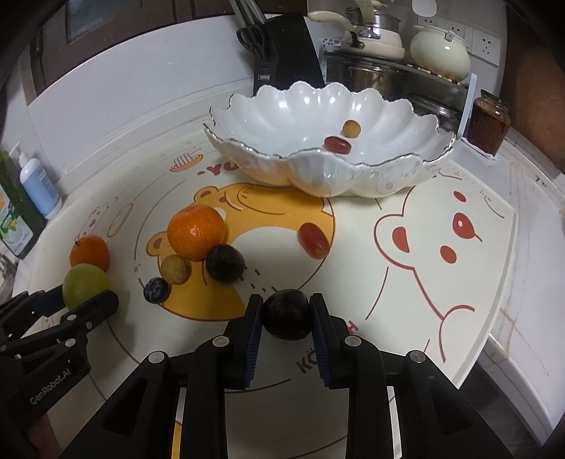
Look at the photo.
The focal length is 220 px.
Camera-to-surface at (238, 293) range?
[A] 15 cm
[B] 9 cm
[C] 5 cm
[D] 3 cm
Answer:
[A] 15 cm
camera distance: the surface at (149, 343) less than the surface at (458, 213)?
[A] Yes
[B] No
Answer:
[A] Yes
how far between the surface at (269, 131) and the surface at (458, 213)
[A] 27 cm
[B] 6 cm
[C] 13 cm
Answer:
[A] 27 cm
How far is the surface at (244, 373) from me, looking through this camera?
[A] 11 cm
[B] 6 cm
[C] 4 cm
Answer:
[B] 6 cm
What's the z-distance of the surface at (284, 114) from the camera?
[A] 30 cm
[B] 49 cm
[C] 136 cm
[D] 82 cm
Answer:
[A] 30 cm
I need the actual distance from the surface at (284, 114) to the surface at (300, 265), not the on-screen one.
[A] 26 cm
[B] 12 cm
[C] 6 cm
[D] 56 cm
Answer:
[A] 26 cm
Say the depth of the surface at (269, 131).
[A] 29 cm
[B] 9 cm
[C] 16 cm
Answer:
[A] 29 cm
Depth reading at the surface at (300, 265)?
[A] 6 cm
[B] 9 cm
[C] 16 cm
[D] 27 cm
Answer:
[C] 16 cm
